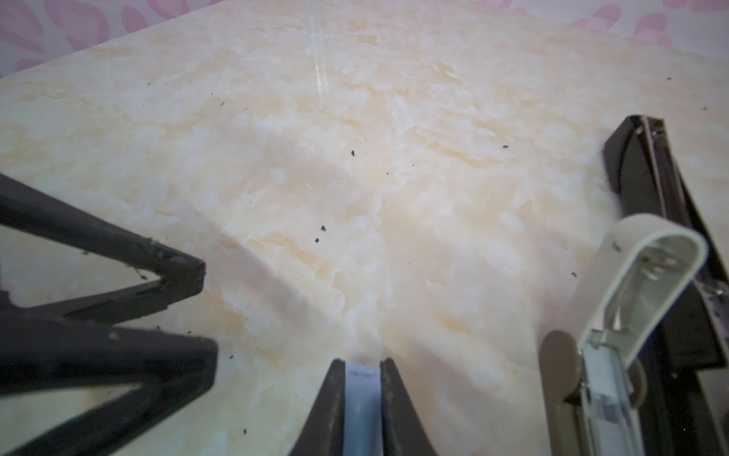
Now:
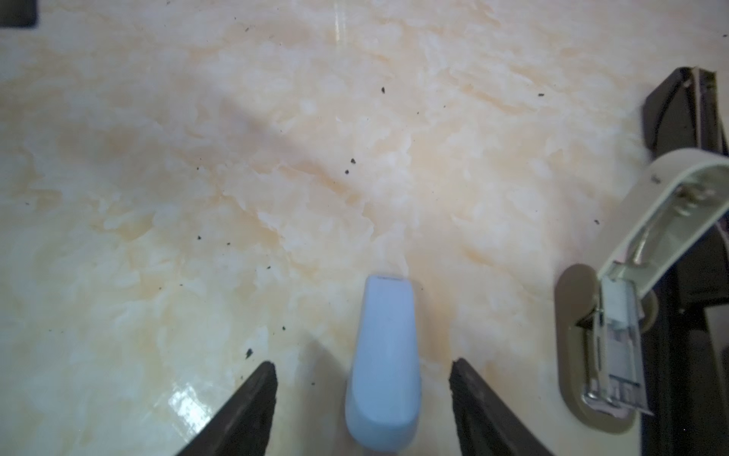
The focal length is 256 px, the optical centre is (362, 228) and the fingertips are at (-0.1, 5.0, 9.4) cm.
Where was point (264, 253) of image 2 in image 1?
[226, 340]
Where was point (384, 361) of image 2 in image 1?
out of view
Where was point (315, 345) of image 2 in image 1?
[279, 449]
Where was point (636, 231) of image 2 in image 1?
[608, 298]
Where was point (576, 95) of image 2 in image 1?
[539, 144]
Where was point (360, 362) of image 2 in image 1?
out of view
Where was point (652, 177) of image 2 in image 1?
[613, 244]
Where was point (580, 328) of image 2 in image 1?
[569, 405]
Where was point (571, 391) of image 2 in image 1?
out of view
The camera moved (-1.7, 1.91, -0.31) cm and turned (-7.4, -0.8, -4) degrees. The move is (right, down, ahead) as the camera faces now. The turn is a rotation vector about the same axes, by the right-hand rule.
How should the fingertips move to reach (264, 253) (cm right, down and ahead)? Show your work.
Match in image 1: (226, 340)
Lens distortion: small, but non-square pixels can throw off triangulation
Depth by eye ≈ 14.4 cm
Right of the camera = (x - centre x) · depth / focal length = (264 - 362) · 14.4 / 256 = -5.5 cm
Down from the camera = (y - centre y) · depth / focal length = (253 - 228) · 14.4 / 256 = 1.4 cm
From the fingertips = (right, down, depth) - fingertips = (-5.5, 1.4, 14.4) - (-0.1, 5.0, 9.4) = (-5.4, -3.6, 5.0) cm
Between the fingers? no
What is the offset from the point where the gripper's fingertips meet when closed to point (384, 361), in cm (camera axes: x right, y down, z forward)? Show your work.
Match in image 1: out of view, so can't triangulate
Depth by eye ≈ 9.1 cm
Right of the camera ≈ 0.8 cm
Down from the camera ≈ 4.4 cm
From the fingertips = (right, down, depth) - fingertips = (0.8, 4.4, 9.1) - (-0.1, 5.0, 9.4) = (0.9, -0.6, -0.3) cm
Between the fingers? yes
